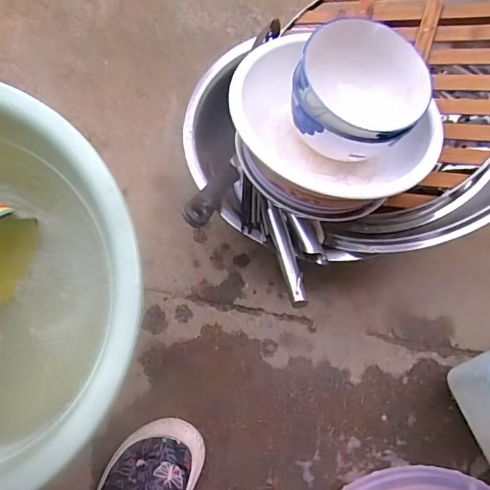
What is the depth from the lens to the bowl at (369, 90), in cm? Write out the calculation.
Edge pixels: (359, 17), (359, 161)
Physical size across the line of sight ≈ 14.8 cm
Size in the image = 161 − 17 = 144 px
Focal length ≈ 450 px
Distance = focal length × physical size ÷ size in the image = 450 × 14.8 ÷ 144 = 46.2 cm
